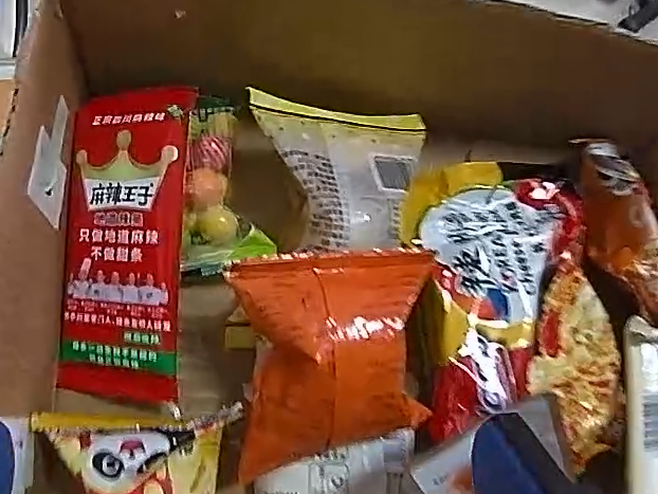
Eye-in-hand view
(1) Within the camera frame, is the orange bag at (x=331, y=314) situated up or down from the red spicy-strip packet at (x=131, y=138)?
Solution: down
(2) Which horizontal direction in the frame leads the red spicy-strip packet to the orange bag at (x=331, y=314)?
Solution: right
